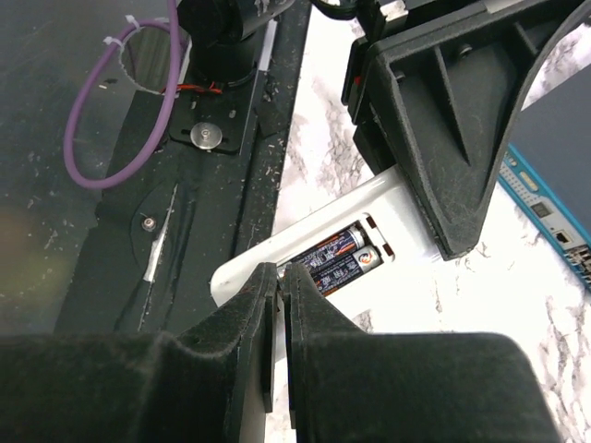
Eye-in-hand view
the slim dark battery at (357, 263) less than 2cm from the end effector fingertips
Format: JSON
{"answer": false}
